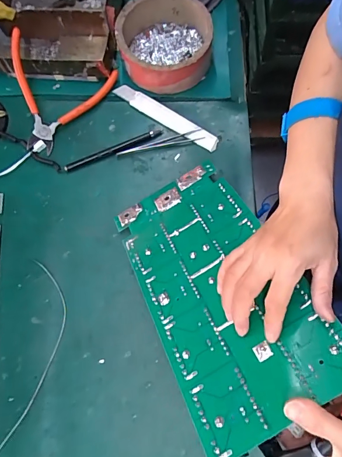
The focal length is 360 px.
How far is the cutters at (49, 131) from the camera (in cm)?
46.9
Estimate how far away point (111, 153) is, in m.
0.47
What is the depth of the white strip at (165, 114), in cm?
48.3
